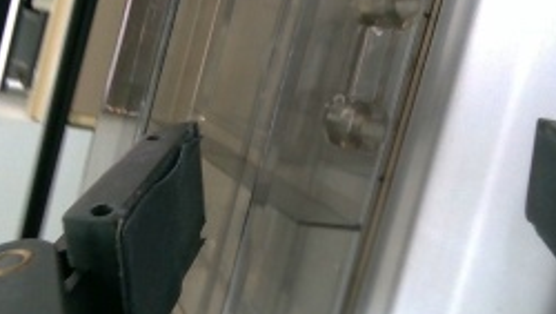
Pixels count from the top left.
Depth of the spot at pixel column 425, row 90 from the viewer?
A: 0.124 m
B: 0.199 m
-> B
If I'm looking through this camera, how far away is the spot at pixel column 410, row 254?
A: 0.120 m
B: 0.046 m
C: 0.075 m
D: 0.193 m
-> D
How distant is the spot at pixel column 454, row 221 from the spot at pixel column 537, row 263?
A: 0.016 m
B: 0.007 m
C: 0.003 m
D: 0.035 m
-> D
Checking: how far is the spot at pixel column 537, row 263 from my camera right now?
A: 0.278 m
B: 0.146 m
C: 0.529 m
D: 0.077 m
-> B
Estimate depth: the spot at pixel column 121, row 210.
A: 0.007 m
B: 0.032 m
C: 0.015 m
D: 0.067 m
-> D
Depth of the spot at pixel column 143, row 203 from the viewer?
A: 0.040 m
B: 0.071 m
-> B
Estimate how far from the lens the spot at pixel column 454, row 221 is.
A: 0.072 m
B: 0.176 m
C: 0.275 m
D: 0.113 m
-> B
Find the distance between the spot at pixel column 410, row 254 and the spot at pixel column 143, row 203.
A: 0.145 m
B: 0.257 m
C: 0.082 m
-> A
